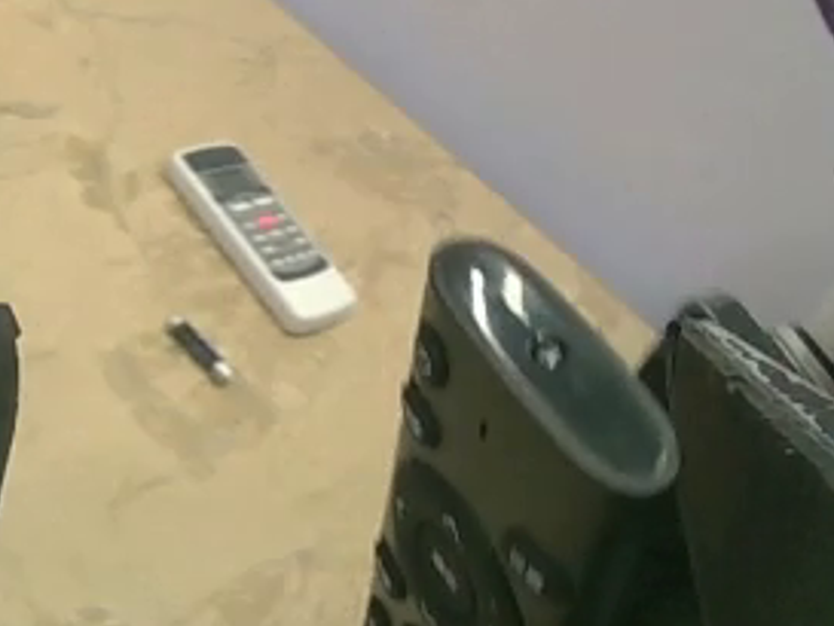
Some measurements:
Judging from the image, the remote at (x=282, y=267) is about 0.13 metres long.
The remote at (x=282, y=267) sits 0.67 metres from the camera.
